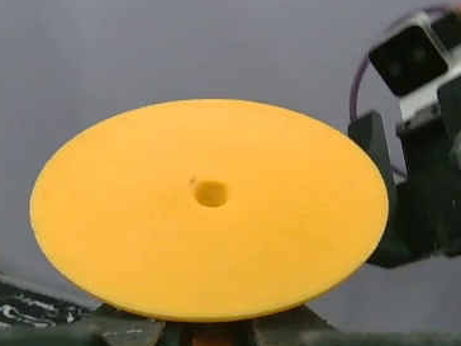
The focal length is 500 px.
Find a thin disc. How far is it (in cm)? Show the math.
Pixel: (190, 211)
Edge pixels: (31, 211), (386, 211)
Size in pixels = 386 - 31 = 355 px
Physical size ≈ 7.2 cm
Depth = focal length * physical size / size in pixels = 500 * 7.2 / 355 = 10.1 cm
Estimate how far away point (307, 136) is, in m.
0.121
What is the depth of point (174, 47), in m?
0.674
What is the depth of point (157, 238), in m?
0.095
